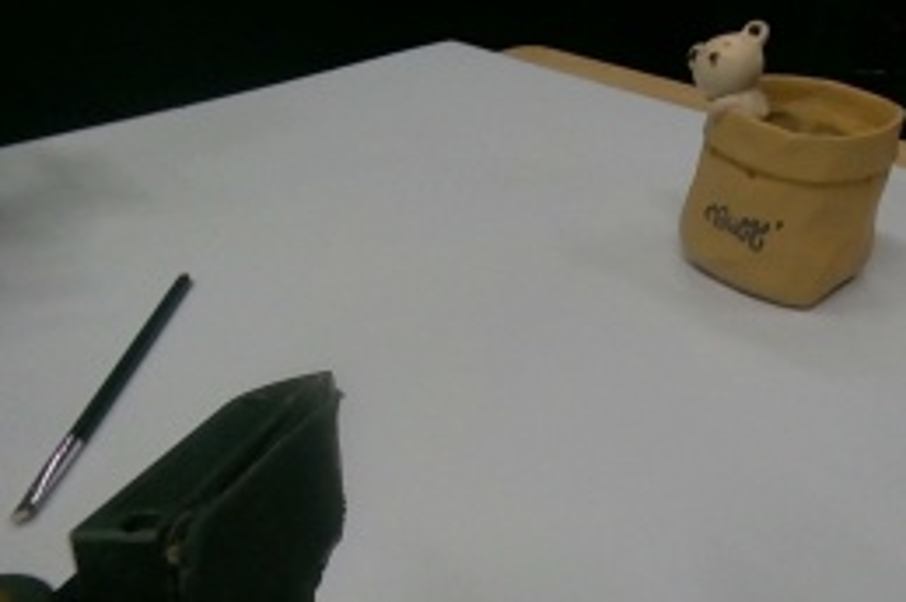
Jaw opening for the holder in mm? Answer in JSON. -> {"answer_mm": 76}
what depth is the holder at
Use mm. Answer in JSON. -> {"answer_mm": 295}
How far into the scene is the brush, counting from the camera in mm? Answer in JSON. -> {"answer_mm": 283}
